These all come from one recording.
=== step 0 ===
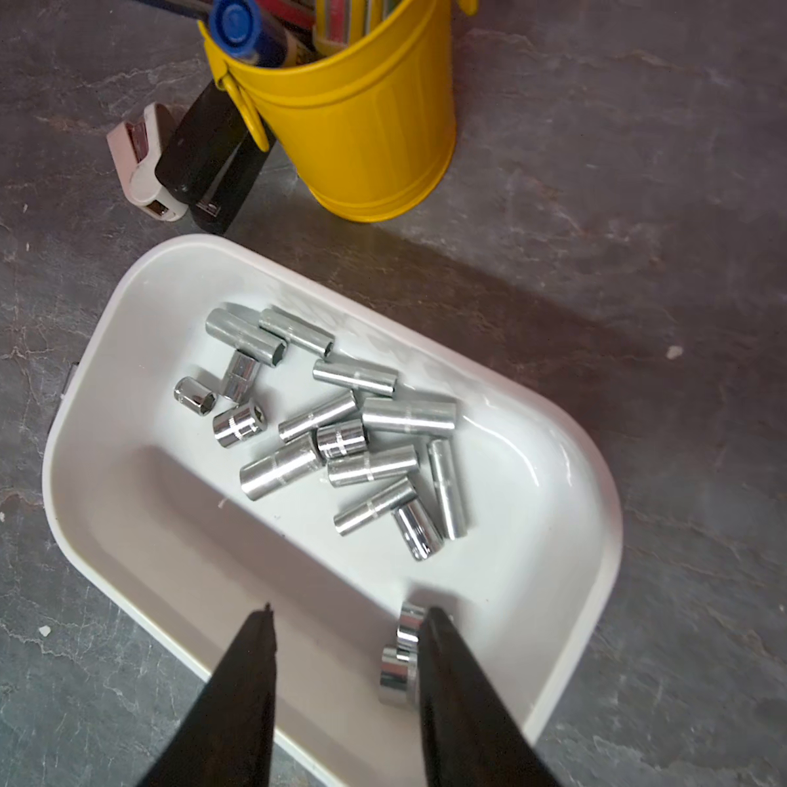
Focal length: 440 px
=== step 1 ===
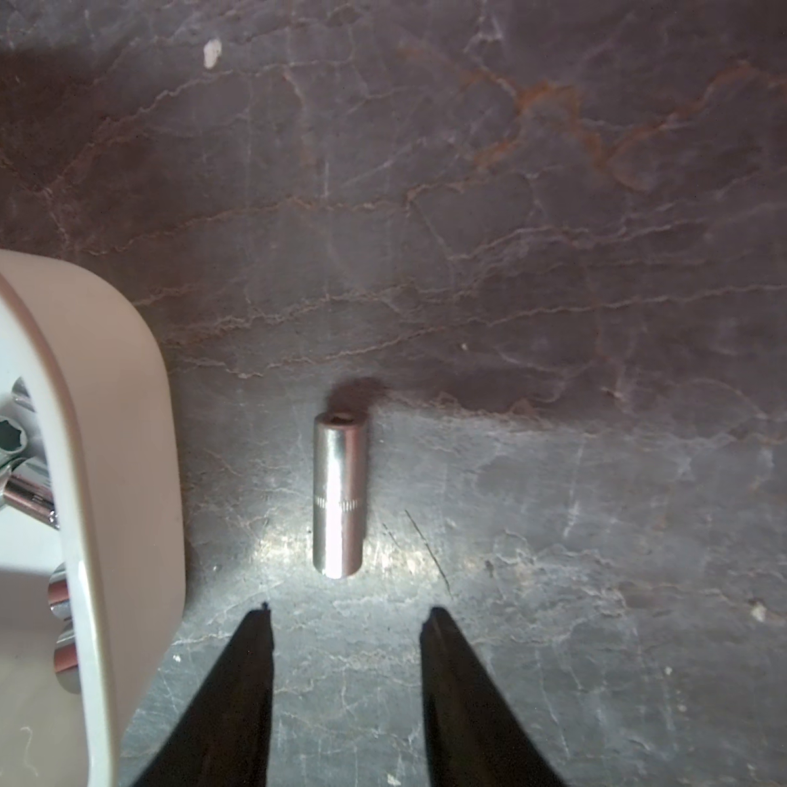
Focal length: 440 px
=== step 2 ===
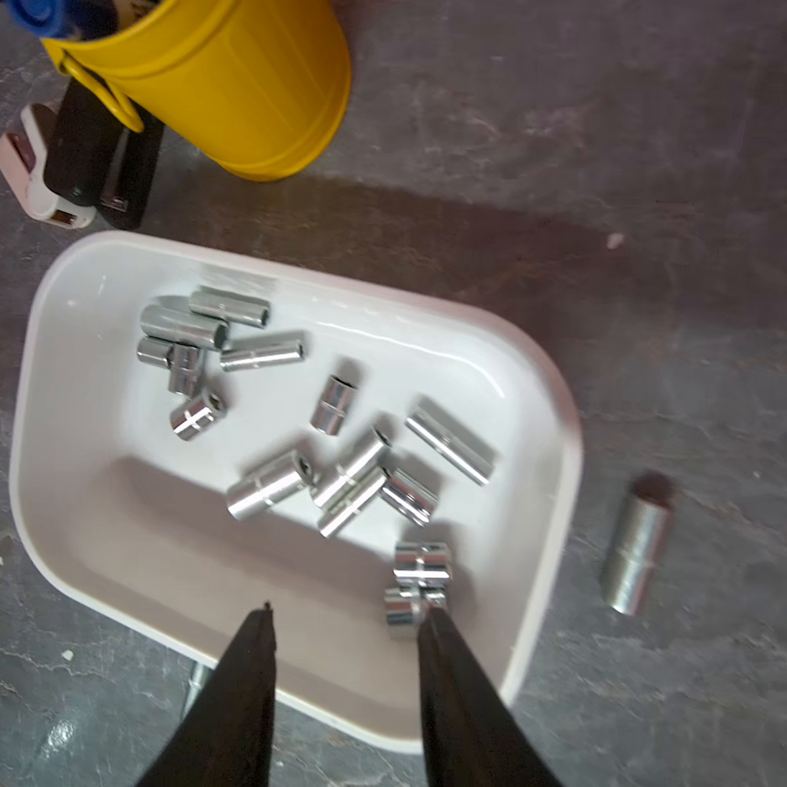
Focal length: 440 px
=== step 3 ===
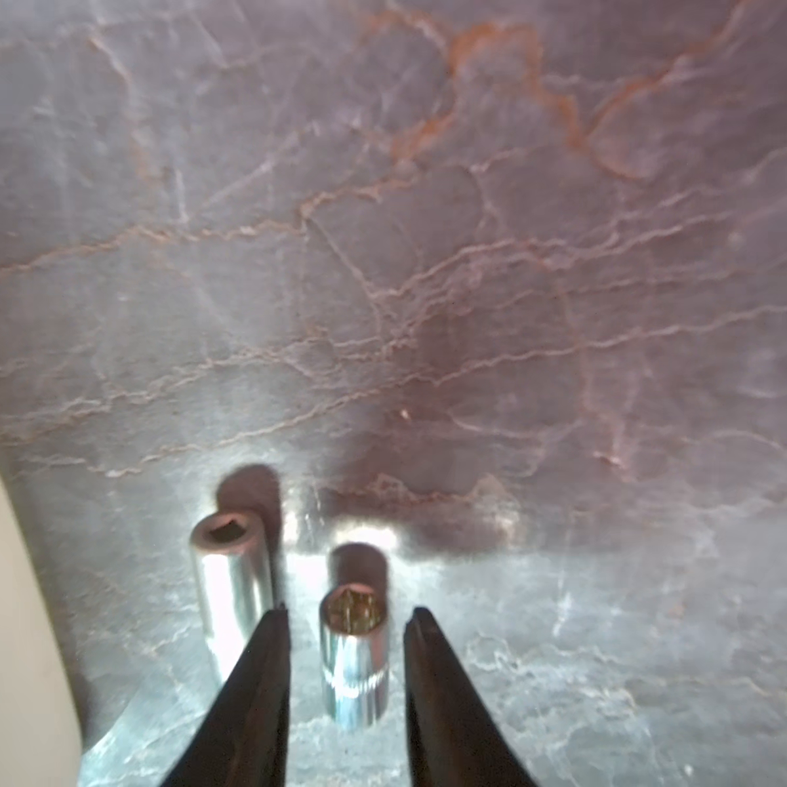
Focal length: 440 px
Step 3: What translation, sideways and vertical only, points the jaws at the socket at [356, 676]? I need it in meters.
right 0.003 m, down 0.012 m
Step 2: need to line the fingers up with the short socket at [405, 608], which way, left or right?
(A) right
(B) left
A
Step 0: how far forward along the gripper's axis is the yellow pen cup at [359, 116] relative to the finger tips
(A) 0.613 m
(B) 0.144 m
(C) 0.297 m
B
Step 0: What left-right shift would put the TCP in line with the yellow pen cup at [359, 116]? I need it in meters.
right 0.006 m
